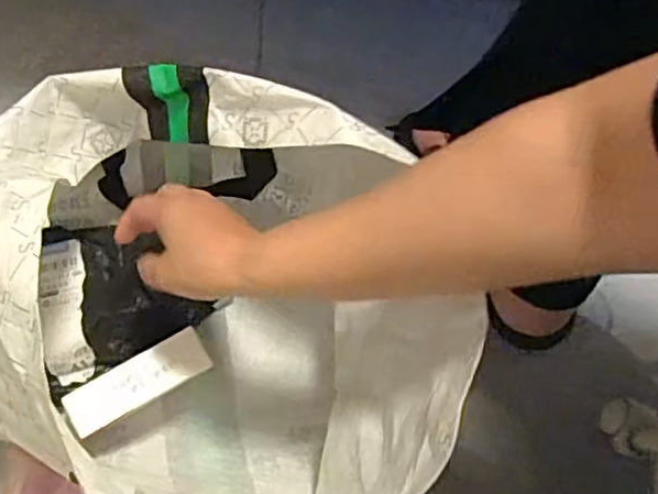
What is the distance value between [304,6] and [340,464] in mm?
475

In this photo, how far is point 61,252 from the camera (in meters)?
0.615

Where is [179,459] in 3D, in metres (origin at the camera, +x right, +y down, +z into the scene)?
(-0.126, 0.178, 0.586)

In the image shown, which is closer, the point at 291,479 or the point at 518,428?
the point at 291,479

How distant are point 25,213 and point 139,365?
0.614 feet

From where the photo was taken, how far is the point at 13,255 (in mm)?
389

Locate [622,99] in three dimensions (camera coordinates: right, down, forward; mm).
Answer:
(126, -67, 348)

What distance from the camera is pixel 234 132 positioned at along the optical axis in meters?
0.513

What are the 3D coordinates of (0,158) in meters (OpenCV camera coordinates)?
(-0.237, -0.063, 0.474)

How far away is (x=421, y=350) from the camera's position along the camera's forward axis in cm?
51.0

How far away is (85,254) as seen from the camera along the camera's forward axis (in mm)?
619

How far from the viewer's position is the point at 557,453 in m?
0.690

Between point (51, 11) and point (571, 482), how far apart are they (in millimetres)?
668

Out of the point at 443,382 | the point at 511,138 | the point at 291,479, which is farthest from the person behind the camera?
the point at 291,479

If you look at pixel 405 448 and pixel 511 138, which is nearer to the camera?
pixel 511 138

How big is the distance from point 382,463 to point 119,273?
27.9 cm

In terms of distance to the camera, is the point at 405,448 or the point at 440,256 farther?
the point at 405,448

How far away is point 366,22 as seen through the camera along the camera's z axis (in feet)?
2.520

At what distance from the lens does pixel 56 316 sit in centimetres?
57.8

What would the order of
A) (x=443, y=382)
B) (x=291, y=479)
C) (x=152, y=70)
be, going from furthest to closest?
(x=291, y=479) → (x=152, y=70) → (x=443, y=382)

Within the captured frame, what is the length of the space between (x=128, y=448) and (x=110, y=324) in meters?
0.106

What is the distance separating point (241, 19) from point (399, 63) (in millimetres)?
174

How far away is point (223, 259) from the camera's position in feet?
1.462
